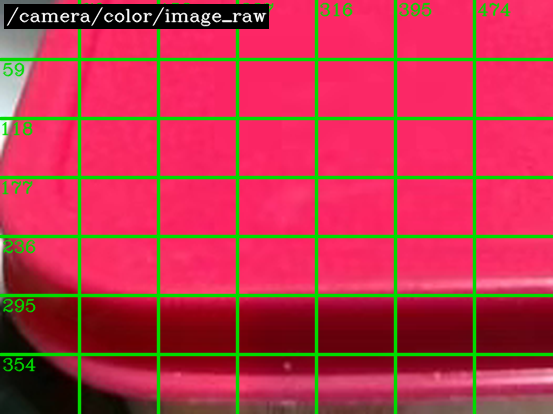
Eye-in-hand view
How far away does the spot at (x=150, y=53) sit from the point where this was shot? It's about 6.4 cm away.
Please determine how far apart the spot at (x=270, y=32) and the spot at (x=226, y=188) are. Approximately 1.5 cm.
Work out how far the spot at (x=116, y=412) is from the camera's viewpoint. It's roughly 7.0 cm from the lens.
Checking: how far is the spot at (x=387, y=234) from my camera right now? The depth is 5.4 cm.
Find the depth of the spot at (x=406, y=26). That's 6.5 cm.
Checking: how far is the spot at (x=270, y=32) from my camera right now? About 6.5 cm from the camera.
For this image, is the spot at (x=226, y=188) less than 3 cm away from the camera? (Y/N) N
